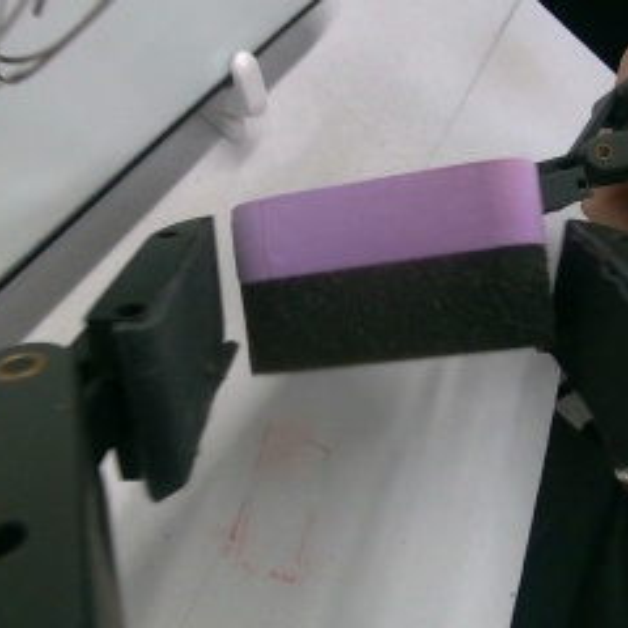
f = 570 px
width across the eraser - 3.3 centimetres.
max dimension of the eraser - 5.4 centimetres.
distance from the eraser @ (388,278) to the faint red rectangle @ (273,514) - 10.9 centimetres.
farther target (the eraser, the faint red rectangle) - The faint red rectangle.
